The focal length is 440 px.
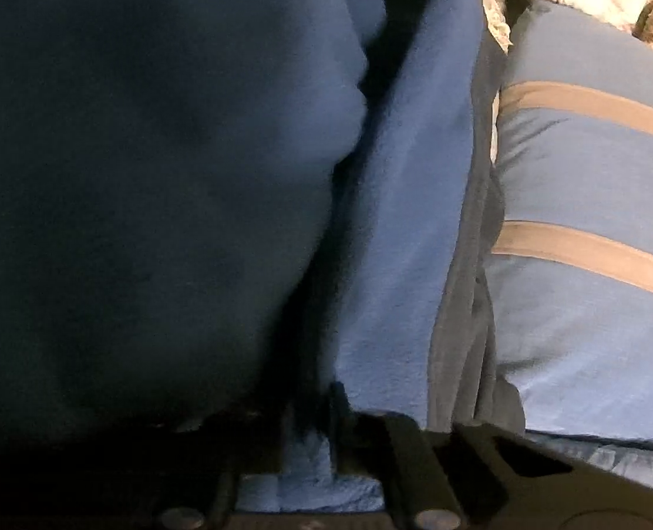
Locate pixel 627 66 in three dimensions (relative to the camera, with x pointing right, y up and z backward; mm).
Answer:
(409, 275, -440)

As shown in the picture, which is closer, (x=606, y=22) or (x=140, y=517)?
(x=140, y=517)

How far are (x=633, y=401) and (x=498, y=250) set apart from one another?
22.6 centimetres

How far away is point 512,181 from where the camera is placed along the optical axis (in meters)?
0.458

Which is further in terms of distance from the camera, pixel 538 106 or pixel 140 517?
pixel 538 106

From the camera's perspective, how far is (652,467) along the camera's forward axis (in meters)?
0.324

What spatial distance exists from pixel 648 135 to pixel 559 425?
0.363 m

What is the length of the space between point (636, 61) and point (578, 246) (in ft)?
1.041

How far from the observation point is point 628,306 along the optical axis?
14.70 inches

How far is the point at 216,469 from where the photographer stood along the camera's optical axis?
2.66 inches

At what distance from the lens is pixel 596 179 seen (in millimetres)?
414

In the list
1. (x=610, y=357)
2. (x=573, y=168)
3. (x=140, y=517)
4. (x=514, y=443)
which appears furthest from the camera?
(x=573, y=168)

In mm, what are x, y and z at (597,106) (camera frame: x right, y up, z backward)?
(334, 198, -434)

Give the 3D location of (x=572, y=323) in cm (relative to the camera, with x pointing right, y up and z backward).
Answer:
(24.6, -5.5, -38.1)

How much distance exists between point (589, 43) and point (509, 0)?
0.145 m

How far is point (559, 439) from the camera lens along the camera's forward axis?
372mm

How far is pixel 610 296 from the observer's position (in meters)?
0.379

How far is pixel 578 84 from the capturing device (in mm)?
447

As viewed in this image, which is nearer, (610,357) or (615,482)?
(615,482)

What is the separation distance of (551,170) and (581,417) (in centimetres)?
26.7

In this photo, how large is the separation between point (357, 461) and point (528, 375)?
352 mm

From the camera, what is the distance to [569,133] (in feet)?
1.434

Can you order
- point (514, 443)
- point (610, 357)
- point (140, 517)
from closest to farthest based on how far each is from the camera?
point (140, 517), point (514, 443), point (610, 357)
